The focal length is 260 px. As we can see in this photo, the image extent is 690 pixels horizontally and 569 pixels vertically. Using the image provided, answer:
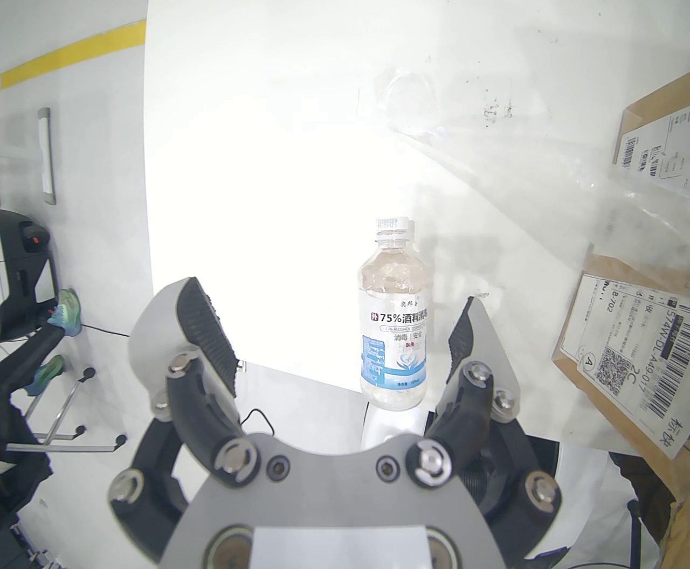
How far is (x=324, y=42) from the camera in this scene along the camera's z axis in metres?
0.240

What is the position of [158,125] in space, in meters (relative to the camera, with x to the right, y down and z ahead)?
(-0.225, -0.205, 0.311)

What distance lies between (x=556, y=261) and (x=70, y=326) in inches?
80.00

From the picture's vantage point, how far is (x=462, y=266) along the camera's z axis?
0.253 meters

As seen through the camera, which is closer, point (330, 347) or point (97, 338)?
point (330, 347)

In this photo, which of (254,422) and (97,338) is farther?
(97,338)

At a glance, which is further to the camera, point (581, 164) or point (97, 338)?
point (97, 338)

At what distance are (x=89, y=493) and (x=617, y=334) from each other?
3223 mm

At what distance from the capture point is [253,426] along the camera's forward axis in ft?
3.987

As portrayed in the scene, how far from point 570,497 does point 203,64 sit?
42.17 inches

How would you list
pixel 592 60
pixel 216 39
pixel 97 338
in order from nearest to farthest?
pixel 592 60 → pixel 216 39 → pixel 97 338

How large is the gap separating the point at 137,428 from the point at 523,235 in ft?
6.817

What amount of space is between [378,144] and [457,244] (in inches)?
4.93

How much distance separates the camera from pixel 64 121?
3.695 ft

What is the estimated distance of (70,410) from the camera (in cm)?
166.8

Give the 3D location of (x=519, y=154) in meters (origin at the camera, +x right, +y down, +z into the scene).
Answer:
(0.162, -0.117, 0.218)

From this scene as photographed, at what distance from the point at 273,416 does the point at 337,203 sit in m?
1.173

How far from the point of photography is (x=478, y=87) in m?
0.215

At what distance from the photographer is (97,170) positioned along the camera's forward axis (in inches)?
44.66

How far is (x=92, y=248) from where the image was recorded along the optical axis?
124.8cm

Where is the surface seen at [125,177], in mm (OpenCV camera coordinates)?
(-944, -494, 1099)

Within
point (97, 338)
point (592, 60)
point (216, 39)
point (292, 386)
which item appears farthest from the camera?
point (97, 338)

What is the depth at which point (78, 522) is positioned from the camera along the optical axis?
2128mm
